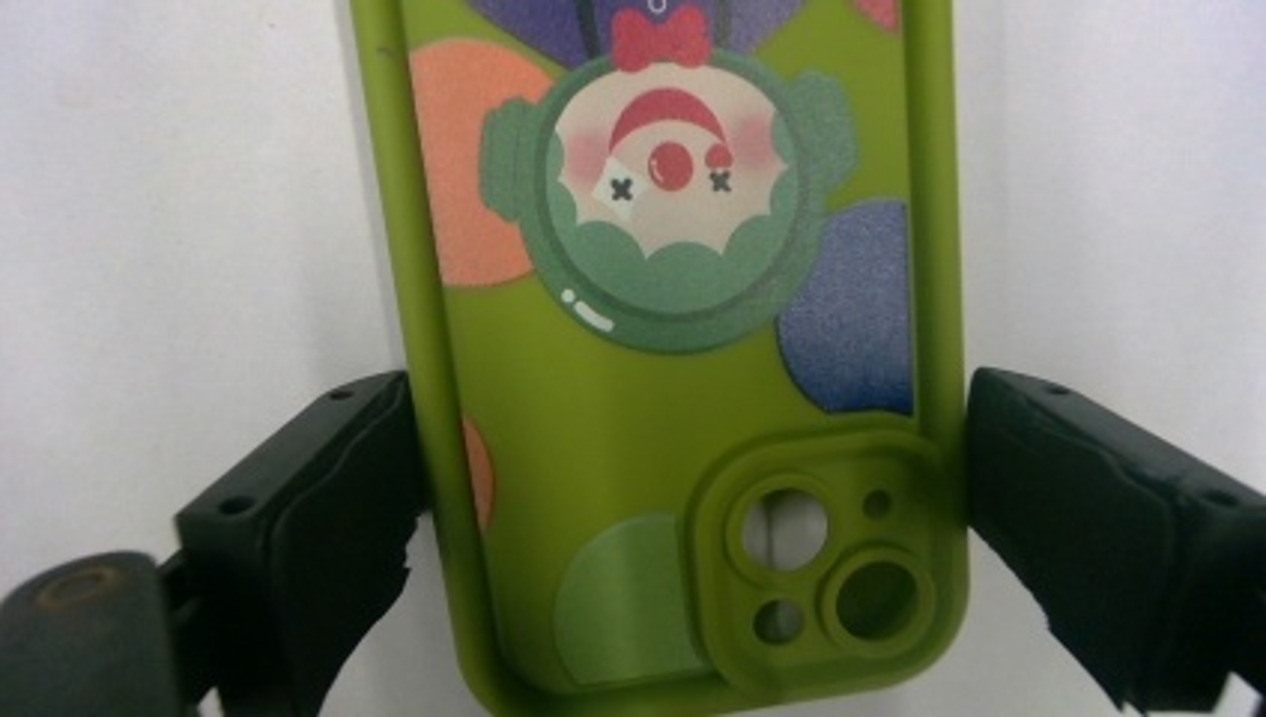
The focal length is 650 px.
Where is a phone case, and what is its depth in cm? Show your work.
Position in the image: (667, 162)
Edge pixels: (411, 361), (960, 340)
Size in the image = √((960 − 411)² + (361 − 340)²) = 549 px
Physical size ≈ 6.6 cm
Distance from the camera = focal length × physical size ÷ size in the image = 650 × 6.6 ÷ 549 = 7.8 cm
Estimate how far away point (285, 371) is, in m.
0.096
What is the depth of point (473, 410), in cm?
7.7
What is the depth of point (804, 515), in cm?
8.1
